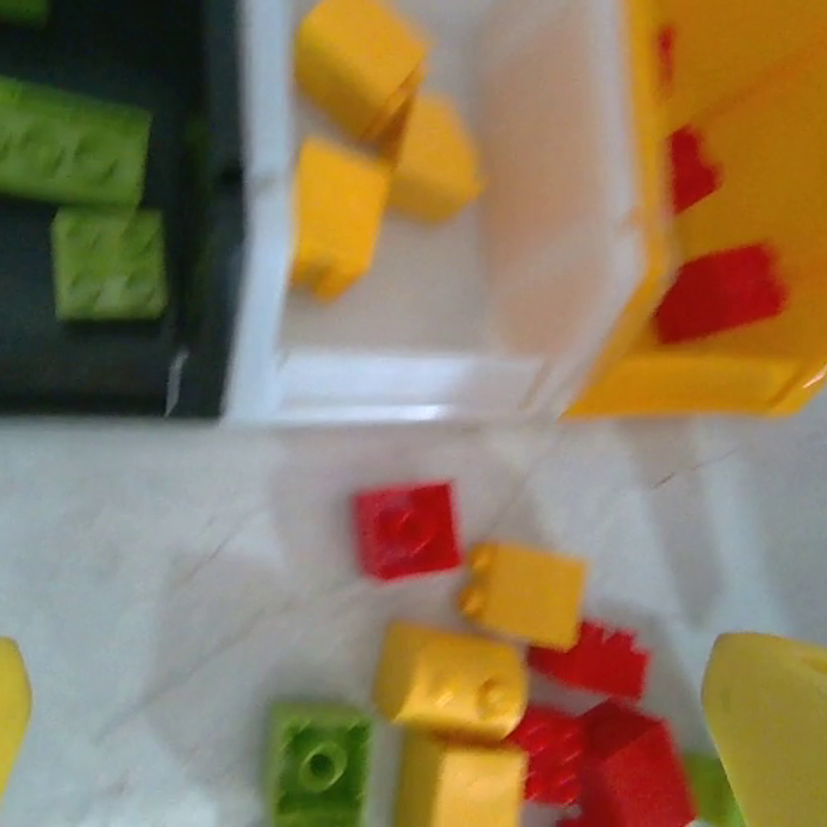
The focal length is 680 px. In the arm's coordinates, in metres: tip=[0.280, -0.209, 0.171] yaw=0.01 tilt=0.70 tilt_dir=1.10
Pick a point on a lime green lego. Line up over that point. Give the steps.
Lime green lego: at (321, 741)
Spot straight below the gripper: (202, 584)
Gap right in the image ≈ 0.037 m
Gap up in the image ≈ -0.049 m
Image right, in the arm's axes = (cos(yaw), sin(yaw)) = (cos(0.01), sin(0.01)) = (1.000, 0.010)
Image up, in the arm's axes = (-sin(yaw), cos(yaw)) = (-0.010, 1.000)
Move = gap right · image right + gap up · image up = 0.037 · (1.000, 0.010) + (-0.049) · (-0.010, 1.000) = (0.037, -0.049) m
New position = tip + move = (0.280, -0.209) + (0.037, -0.049) = (0.317, -0.258) m
Length of the move = √(0.037² + (-0.049)²) = 0.061 m
Already lined up (within 0.02 m)? 0.061 ≥ 0.02, so no
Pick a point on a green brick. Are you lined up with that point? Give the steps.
Green brick: at (7, 136)
Spot straight below the gripper: (202, 584)
Gap right in the image ≈ -0.068 m
Gap up in the image ≈ 0.141 m
Image right, in the arm's axes = (cos(yaw), sin(yaw)) = (cos(0.01), sin(0.01)) = (1.000, 0.010)
Image up, in the arm's axes = (-sin(yaw), cos(yaw)) = (-0.010, 1.000)
Move = gap right · image right + gap up · image up = -0.068 · (1.000, 0.010) + 0.141 · (-0.010, 1.000) = (-0.069, 0.140) m
New position = tip + move = (0.280, -0.209) + (-0.069, 0.140) = (0.211, -0.069) m
Length of the move = √((-0.069)² + 0.140²) = 0.156 m
Lined up (within 0.02 m)? 0.156 ≥ 0.02, so no
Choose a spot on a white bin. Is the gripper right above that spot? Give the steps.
White bin: at (481, 317)
Spot straight below the gripper: (202, 584)
Gap right in the image ≈ 0.107 m
Gap up in the image ≈ 0.103 m
Image right, in the arm's axes = (cos(yaw), sin(yaw)) = (cos(0.01), sin(0.01)) = (1.000, 0.010)
Image up, in the arm's axes = (-sin(yaw), cos(yaw)) = (-0.010, 1.000)
Move = gap right · image right + gap up · image up = 0.107 · (1.000, 0.010) + 0.103 · (-0.010, 1.000) = (0.106, 0.104) m
New position = tip + move = (0.280, -0.209) + (0.106, 0.104) = (0.386, -0.105) m
Length of the move = √(0.106² + 0.104²) = 0.148 m
Lined up (within 0.02 m)? 0.148 ≥ 0.02, so no
